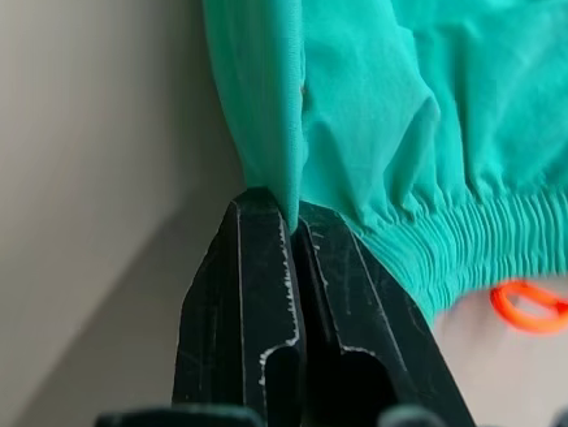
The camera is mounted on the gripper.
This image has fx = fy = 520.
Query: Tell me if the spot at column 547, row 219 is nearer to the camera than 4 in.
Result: No.
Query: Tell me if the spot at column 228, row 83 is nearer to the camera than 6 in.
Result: Yes.
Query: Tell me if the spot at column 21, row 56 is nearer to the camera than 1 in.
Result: No.
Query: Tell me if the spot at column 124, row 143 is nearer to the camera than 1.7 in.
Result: No.
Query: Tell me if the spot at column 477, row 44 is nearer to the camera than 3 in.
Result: No.
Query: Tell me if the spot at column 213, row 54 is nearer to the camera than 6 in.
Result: Yes.
